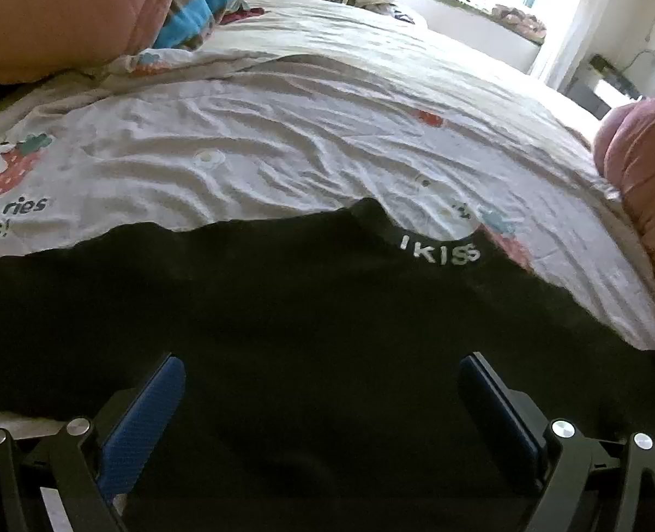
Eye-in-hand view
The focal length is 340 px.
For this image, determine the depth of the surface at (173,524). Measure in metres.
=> 0.121
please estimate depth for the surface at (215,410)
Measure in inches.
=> 6.9
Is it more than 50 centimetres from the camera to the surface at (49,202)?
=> no
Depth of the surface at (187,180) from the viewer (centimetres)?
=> 29.4
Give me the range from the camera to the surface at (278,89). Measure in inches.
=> 17.1
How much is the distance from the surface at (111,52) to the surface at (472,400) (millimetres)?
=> 570
